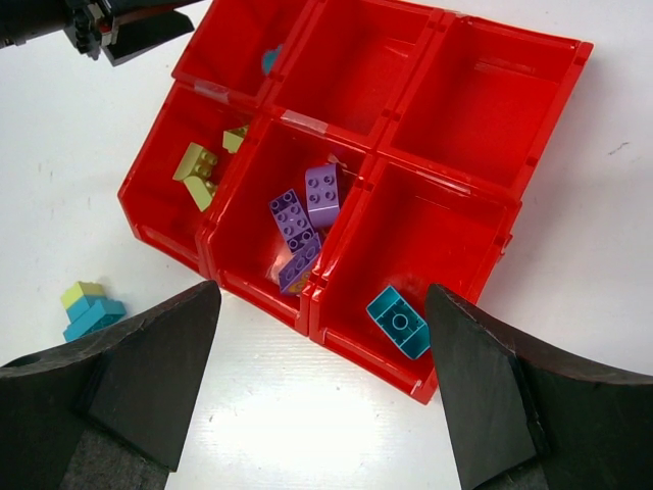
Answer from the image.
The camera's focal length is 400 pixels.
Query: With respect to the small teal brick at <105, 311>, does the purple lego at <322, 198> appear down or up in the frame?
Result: up
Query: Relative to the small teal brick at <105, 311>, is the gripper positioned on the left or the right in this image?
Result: right
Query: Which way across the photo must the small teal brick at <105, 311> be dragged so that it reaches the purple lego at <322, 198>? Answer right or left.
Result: right
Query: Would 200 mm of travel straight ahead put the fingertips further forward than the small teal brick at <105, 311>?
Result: yes
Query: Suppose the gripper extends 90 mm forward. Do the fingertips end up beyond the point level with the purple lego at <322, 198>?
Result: no
